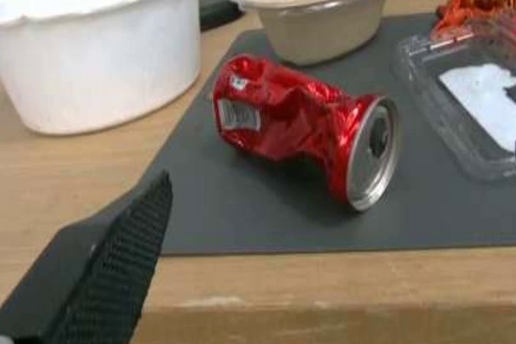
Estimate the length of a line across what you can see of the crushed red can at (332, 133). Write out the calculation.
Real size ≈ 13.1 cm
Edge pixels: (218, 76), (395, 165)
Size in the image = sqrt((395 - 218)^2 + (165 - 76)^2) = 198 px
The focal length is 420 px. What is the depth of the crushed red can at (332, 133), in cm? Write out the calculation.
Depth = focal length * real size / size in the image = 420 * 13.1 / 198 = 27.8 cm
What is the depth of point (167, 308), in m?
0.204
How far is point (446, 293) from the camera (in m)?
0.188
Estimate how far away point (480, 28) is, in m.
0.417
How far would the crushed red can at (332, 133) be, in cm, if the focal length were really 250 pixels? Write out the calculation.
Depth = focal length * real size / size in the image = 250 * 13.1 / 198 = 16.5 cm
